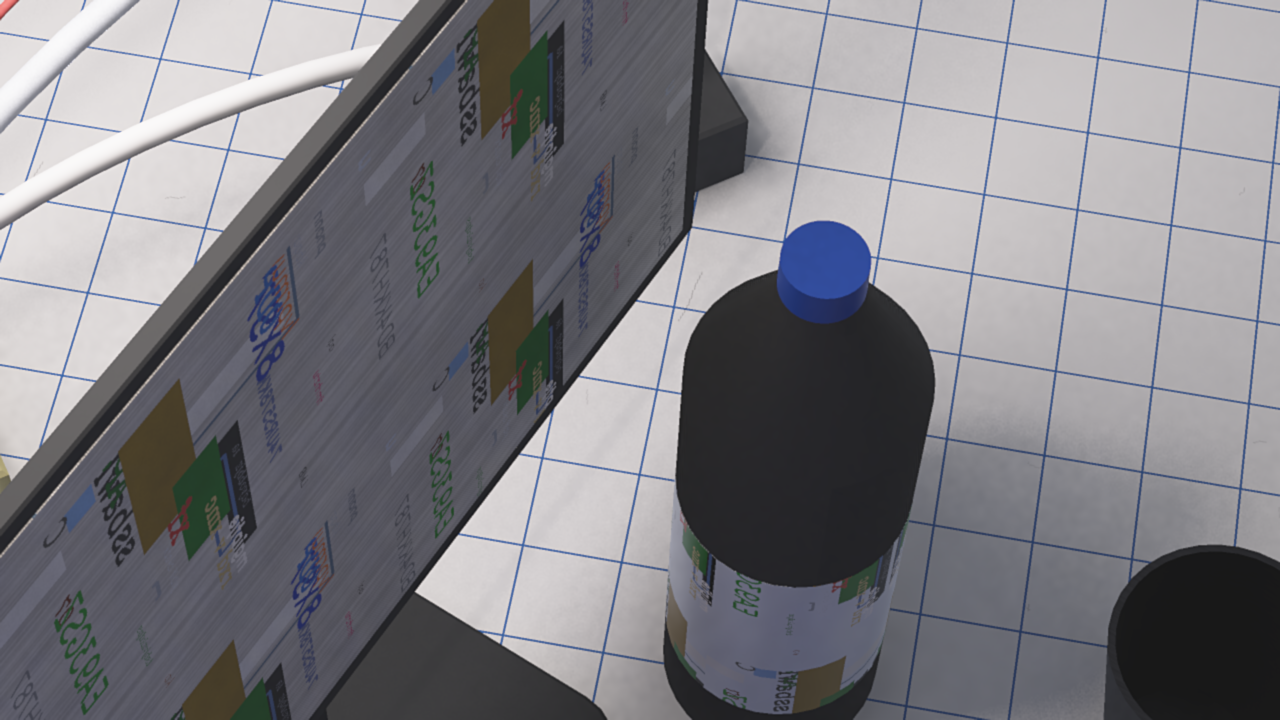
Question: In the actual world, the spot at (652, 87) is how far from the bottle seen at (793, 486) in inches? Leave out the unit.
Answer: 6.3

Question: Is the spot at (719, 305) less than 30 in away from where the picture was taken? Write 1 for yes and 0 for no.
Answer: 0

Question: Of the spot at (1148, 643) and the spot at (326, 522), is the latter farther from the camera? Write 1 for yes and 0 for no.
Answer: 0

